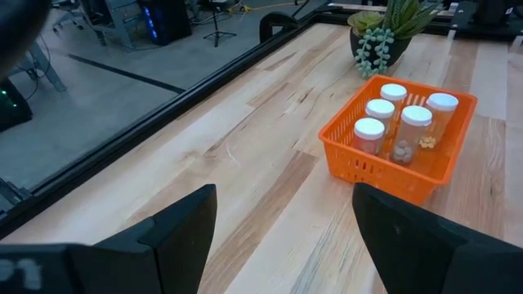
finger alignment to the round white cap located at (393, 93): Right by 0.132m, up by 0.015m.
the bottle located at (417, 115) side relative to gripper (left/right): Right.
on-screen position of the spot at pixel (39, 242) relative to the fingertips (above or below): Below.
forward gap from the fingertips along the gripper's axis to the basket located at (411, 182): 0.099m.
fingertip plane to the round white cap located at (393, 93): 0.197m.
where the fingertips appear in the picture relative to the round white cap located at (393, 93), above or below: Below.
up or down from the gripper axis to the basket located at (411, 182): Down.
